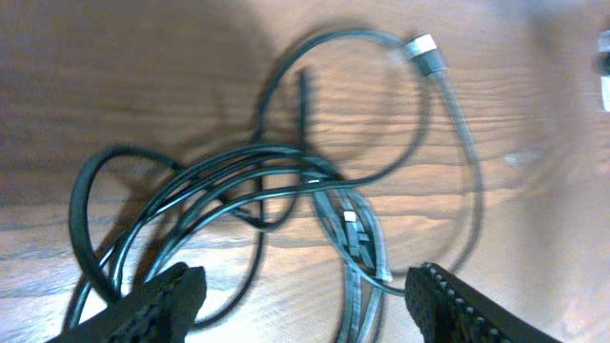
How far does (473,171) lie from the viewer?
284 mm

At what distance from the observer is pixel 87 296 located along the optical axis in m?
0.127

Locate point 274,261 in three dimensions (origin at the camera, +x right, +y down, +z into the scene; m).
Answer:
(-0.018, 0.051, 0.177)

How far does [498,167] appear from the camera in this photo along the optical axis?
309 millimetres

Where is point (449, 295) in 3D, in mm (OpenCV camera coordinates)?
(35, 31, 76)

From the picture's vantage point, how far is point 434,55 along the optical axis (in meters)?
0.247

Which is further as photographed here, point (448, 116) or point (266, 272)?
point (448, 116)

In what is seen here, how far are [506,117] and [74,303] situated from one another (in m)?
0.371

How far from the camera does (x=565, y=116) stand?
0.398 m

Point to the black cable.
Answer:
(229,171)

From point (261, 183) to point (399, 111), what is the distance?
0.123 m

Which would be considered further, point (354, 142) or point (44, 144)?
point (354, 142)

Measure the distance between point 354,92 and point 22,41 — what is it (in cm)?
16.6

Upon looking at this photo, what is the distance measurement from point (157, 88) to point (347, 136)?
0.376 ft

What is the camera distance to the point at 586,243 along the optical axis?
1.465 feet

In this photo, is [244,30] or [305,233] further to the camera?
[305,233]

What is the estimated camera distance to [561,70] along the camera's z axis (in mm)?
390

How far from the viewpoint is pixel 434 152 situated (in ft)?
0.830
